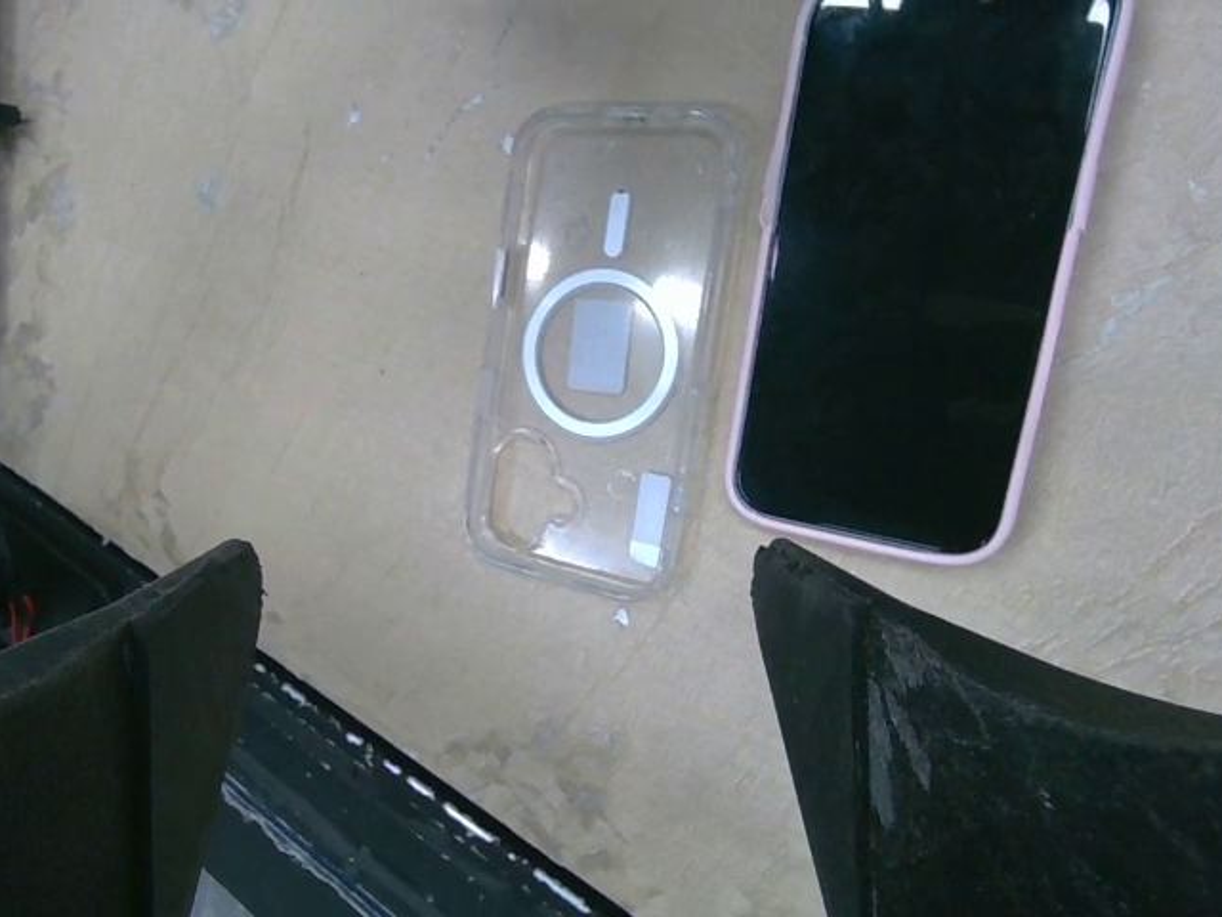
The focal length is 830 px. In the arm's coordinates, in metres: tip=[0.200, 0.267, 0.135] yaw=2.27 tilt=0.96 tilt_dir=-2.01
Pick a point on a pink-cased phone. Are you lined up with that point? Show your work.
Pink-cased phone: pixel (795, 67)
Going straight down, the gripper lands at: (721, 501)
Gap right in the picture ~ 0.024 m
Gap up in the picture ~ 0.121 m
Picture right, in the arm's axes = (cos(yaw), sin(yaw)) = (cos(2.27), sin(2.27)) = (-0.644, 0.765)
Picture up, in the arm's axes = (-sin(yaw), cos(yaw)) = (-0.765, -0.644)
Move = gap right * picture right + gap up * picture up = 0.024 * (-0.644, 0.765) + 0.121 * (-0.765, -0.644) = (-0.108, -0.060) m
New position = tip + move = (0.200, 0.267) + (-0.108, -0.060) = (0.092, 0.207) m
Length of the move = sqrt((-0.108)**2 + (-0.060)**2) = 0.124 m
Lined up (within 0.02 m)? 0.124 >= 0.02, so no
